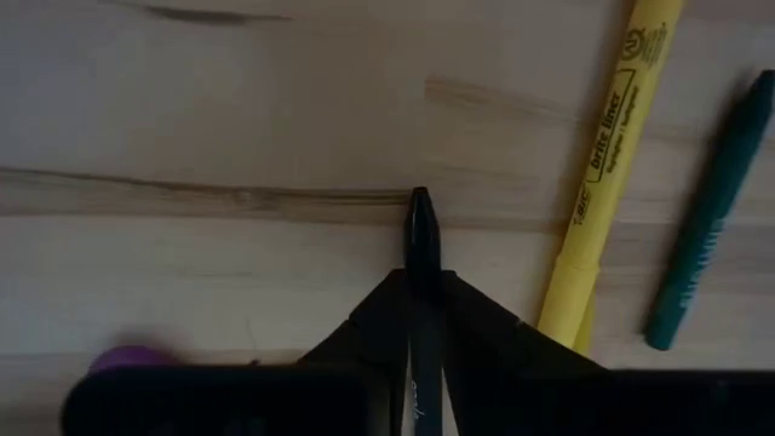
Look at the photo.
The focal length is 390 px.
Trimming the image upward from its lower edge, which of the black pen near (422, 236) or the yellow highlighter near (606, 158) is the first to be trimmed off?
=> the black pen
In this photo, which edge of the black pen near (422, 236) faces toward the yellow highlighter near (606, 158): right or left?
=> right
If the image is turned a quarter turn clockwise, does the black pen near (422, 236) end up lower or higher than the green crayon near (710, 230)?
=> higher
